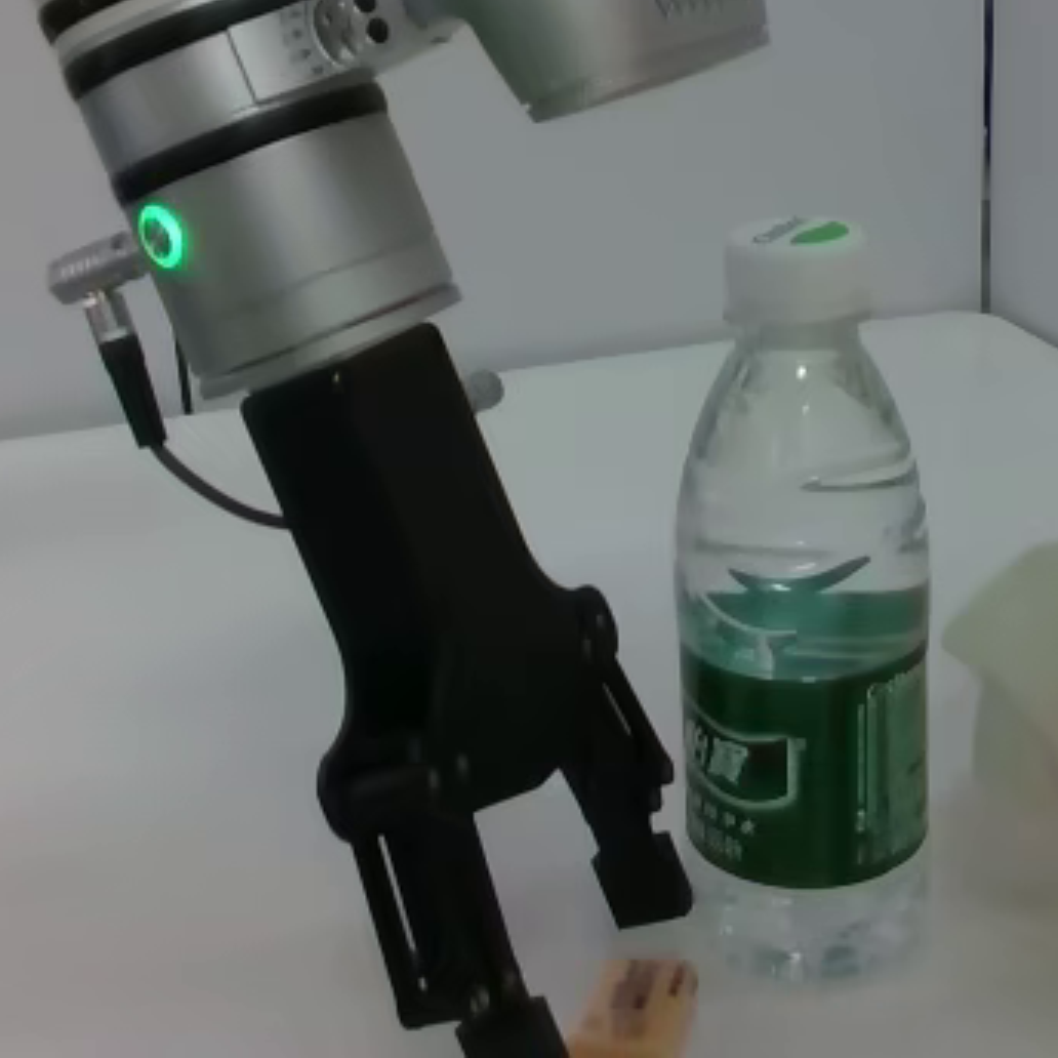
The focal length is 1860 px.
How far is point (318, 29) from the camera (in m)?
0.347
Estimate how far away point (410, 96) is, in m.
0.847
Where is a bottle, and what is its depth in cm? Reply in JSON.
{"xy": [801, 536], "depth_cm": 41.1}
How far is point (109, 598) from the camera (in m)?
0.664
